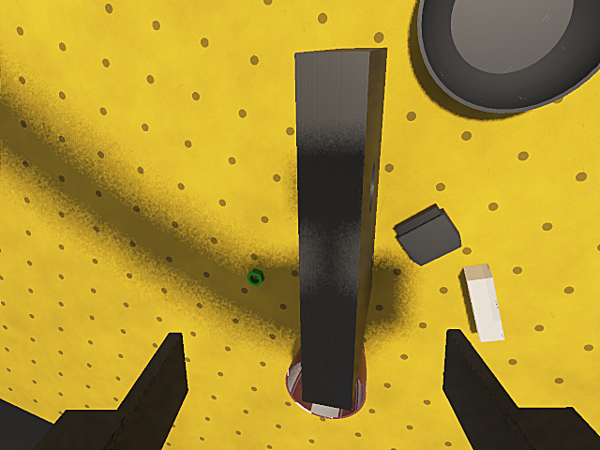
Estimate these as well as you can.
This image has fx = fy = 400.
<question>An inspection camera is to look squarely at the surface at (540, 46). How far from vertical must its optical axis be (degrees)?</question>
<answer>0 degrees.</answer>
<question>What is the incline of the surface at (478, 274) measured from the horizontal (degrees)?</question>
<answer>90 degrees.</answer>
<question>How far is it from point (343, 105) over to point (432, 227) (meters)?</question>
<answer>0.15 m.</answer>
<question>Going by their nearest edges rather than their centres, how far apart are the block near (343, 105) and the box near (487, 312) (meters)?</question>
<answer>0.07 m.</answer>
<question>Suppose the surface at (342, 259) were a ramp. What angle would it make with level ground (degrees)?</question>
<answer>0 degrees.</answer>
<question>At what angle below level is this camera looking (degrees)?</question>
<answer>62 degrees.</answer>
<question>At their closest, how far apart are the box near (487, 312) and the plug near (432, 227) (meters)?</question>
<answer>0.02 m.</answer>
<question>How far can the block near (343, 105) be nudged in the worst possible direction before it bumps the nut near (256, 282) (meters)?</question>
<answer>0.06 m.</answer>
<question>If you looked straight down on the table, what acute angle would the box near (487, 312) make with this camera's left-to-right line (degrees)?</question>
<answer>71 degrees.</answer>
